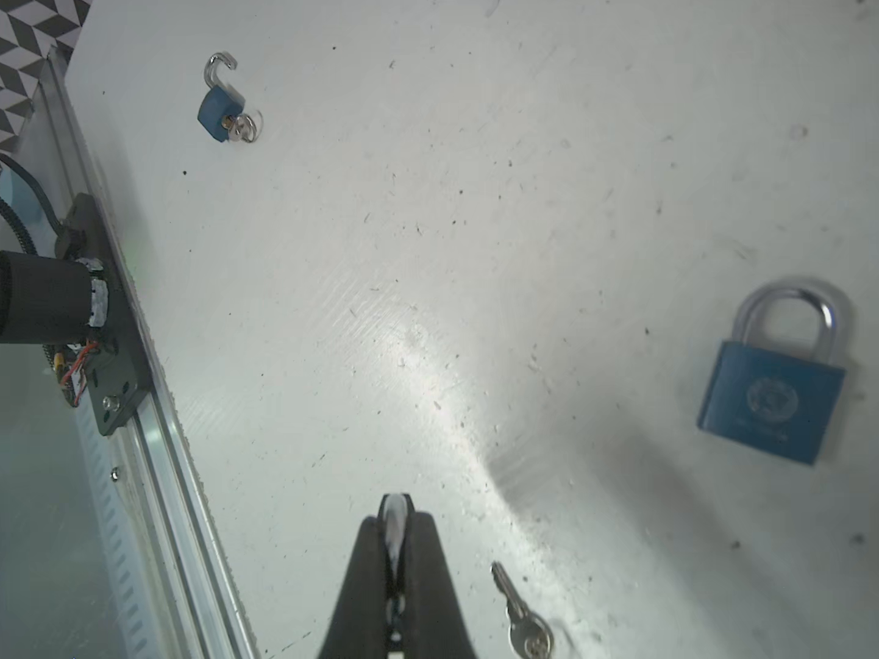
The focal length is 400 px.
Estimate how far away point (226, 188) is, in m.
0.26
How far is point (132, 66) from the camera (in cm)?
34.5
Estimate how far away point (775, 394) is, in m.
0.10
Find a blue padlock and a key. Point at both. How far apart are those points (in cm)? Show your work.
Blue padlock: pixel (770, 398), depth ≈ 10.4 cm
Key: pixel (531, 634), depth ≈ 14.0 cm
Difference in the image plane ≈ 9.7 cm
Depth difference = 14.0 - 10.4 = 3.6 cm
Straight-line distance = √(difference in the image plane² + depth difference²) = √(9.7² + 3.6²) = 10.3 cm
